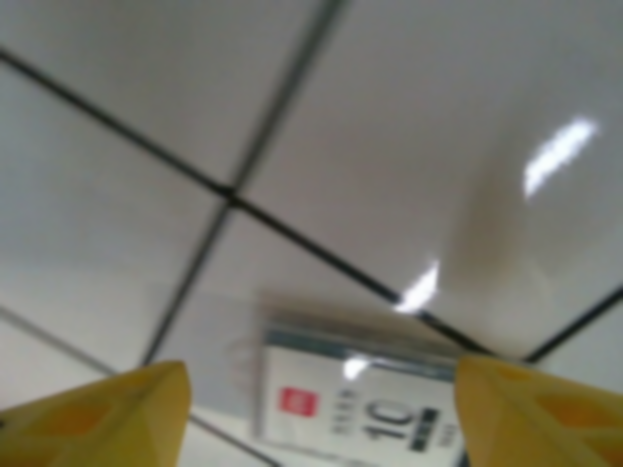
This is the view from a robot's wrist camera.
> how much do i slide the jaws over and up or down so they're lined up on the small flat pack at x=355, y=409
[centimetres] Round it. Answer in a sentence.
Before approaching the small flat pack at x=355, y=409, the arm must first move 1 cm right and 3 cm down.
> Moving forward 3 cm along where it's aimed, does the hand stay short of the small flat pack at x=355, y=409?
No.
